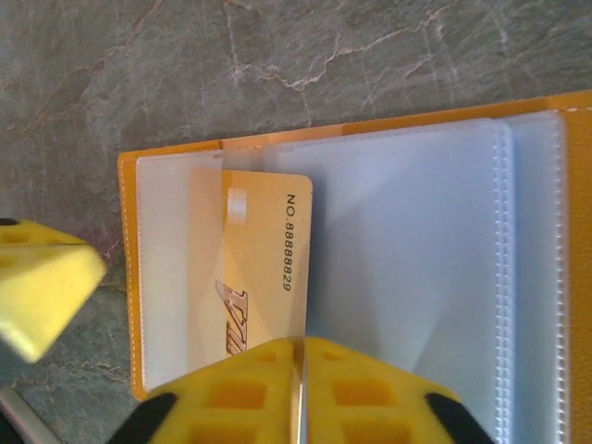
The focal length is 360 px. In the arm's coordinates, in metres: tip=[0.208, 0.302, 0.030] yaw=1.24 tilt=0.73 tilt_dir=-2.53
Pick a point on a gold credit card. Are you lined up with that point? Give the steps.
Gold credit card: at (264, 250)
Where the gripper would land if lowered vertically: (329, 338)
Offset right in the image ≈ -0.012 m
Offset up in the image ≈ 0.026 m
Image right, in the arm's axes = (cos(yaw), sin(yaw)) = (cos(1.24), sin(1.24)) = (0.325, 0.946)
Image up, in the arm's axes = (-sin(yaw), cos(yaw)) = (-0.946, 0.325)
Move = offset right × image right + offset up × image up = -0.012 × (0.325, 0.946) + 0.026 × (-0.946, 0.325) = (-0.028, -0.003) m
Goal = tip + move = (0.208, 0.302) + (-0.028, -0.003) = (0.180, 0.299) m
Length of the move = √((-0.028)² + (-0.003)²) = 0.028 m
Lined up (within 0.02 m)? 0.028 ≥ 0.02, so no
